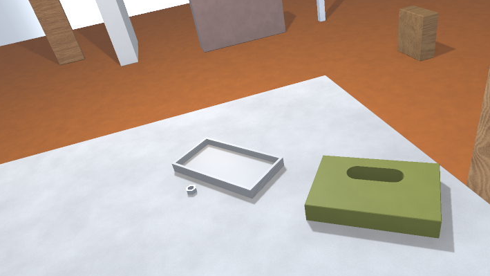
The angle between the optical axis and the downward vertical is 59 deg.
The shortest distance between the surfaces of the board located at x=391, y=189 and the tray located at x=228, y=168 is 4.3 cm.
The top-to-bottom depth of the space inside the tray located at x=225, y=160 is 0.8 cm.
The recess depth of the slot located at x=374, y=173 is 1.5 cm.
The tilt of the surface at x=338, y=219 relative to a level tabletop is 90 deg.
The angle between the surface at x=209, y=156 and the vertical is 90 deg.
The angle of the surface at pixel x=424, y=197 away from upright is 90 deg.
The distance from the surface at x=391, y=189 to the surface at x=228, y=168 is 17.0 cm.
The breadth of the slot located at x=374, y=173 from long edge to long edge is 1.9 cm.
